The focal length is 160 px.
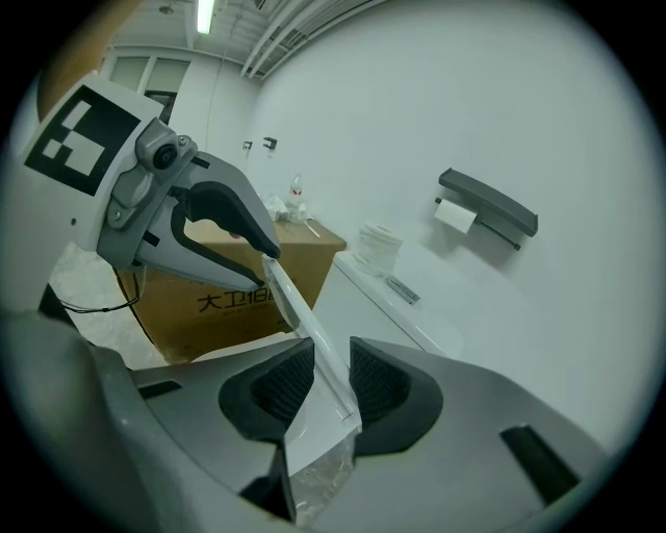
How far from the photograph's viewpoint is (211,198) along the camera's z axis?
10.4cm

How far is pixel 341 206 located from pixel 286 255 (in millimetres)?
369

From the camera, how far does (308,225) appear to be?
76.4cm

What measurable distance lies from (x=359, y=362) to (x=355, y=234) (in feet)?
2.06

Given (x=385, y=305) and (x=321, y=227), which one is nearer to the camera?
(x=385, y=305)

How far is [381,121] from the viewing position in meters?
0.52

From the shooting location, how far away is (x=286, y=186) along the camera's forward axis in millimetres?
1110

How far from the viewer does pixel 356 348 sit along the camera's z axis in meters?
0.10

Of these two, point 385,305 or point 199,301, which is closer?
point 385,305

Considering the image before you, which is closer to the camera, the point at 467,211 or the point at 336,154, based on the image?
the point at 467,211

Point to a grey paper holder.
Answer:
[487,204]

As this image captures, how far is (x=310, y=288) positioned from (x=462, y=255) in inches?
24.82

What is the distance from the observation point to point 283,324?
2.541ft

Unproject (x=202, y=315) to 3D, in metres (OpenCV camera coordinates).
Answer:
(-0.458, 0.184, 0.439)

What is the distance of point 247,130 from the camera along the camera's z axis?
2107 millimetres

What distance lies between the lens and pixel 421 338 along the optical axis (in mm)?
244

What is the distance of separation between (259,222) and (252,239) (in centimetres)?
1.9

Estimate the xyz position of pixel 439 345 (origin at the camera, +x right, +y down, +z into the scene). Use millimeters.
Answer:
(186, 144, 227)
